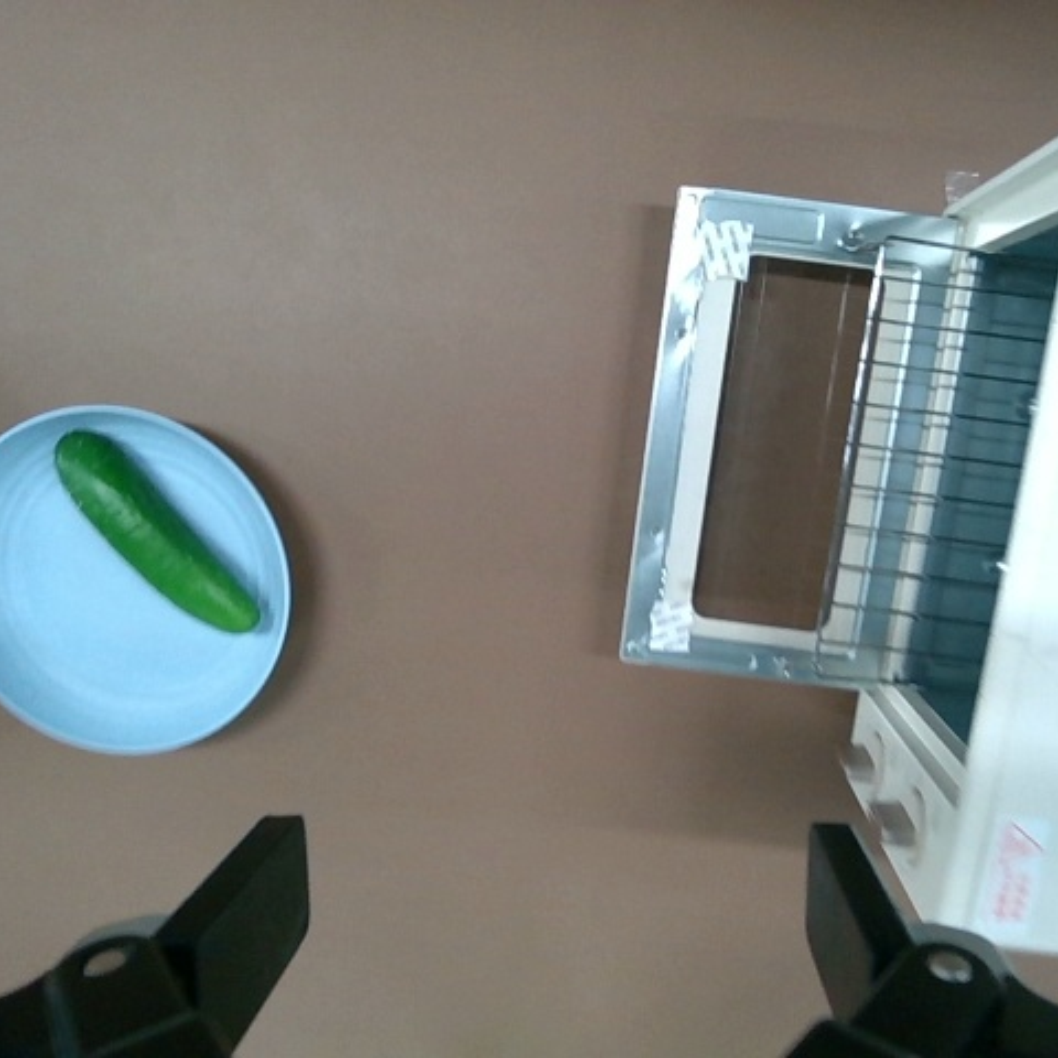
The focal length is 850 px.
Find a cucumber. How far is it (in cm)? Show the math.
Location: (100, 474)
Opposite edges: (65, 437), (234, 632)
Size in pixels = √((234 - 65)² + (632 - 437)²) = 258 px
True size ≈ 15.3 cm
Depth = focal length × true size / size in pixels = 850 × 15.3 / 258 = 50.4 cm
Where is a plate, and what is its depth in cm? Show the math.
Location: (80, 649)
Opposite edges: (114, 406), (114, 752)
Size in pixels = 752 - 406 = 346 px
True size ≈ 22.6 cm
Depth = focal length × true size / size in pixels = 850 × 22.6 / 346 = 55.5 cm
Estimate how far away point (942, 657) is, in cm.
50.2
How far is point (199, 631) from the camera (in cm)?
55.9
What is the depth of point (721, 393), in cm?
55.0
